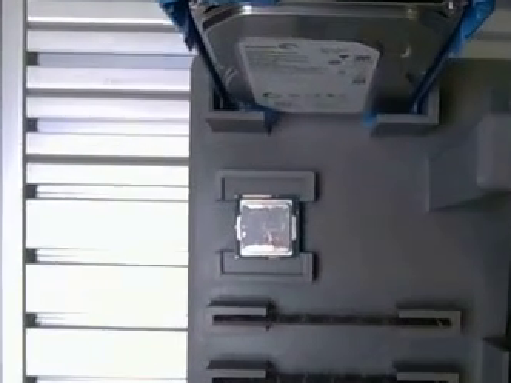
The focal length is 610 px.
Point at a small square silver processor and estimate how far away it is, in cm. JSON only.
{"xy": [265, 219], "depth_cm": 34.7}
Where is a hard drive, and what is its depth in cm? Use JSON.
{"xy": [308, 34], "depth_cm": 23.3}
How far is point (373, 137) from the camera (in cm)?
35.7
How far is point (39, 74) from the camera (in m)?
0.362
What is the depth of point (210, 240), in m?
0.356
